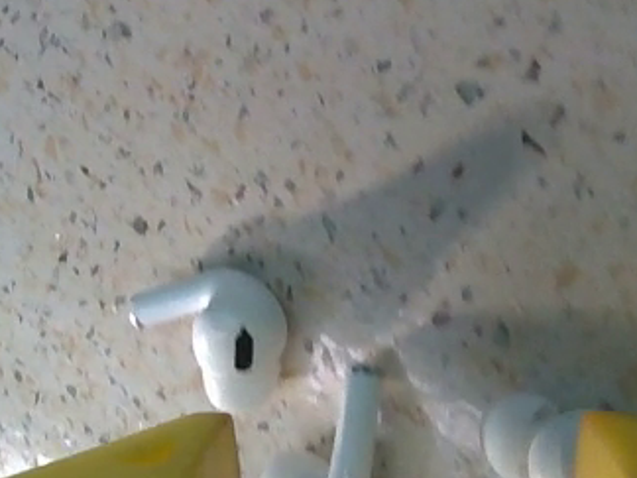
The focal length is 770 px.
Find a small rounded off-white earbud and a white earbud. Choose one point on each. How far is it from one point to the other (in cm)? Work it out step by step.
Small rounded off-white earbud: pixel (529, 435), depth ≈ 11.4 cm
White earbud: pixel (240, 325), depth ≈ 11.9 cm
Offset across the image ≈ 4.6 cm
Depth offset = 11.9 − 11.4 = 0.5 cm
Total distance = √(offset across the image² + depth offset²) = √(4.6² + 0.5²) = 4.6 cm
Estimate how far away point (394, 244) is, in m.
0.121
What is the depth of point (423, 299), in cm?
12.0
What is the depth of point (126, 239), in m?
0.148
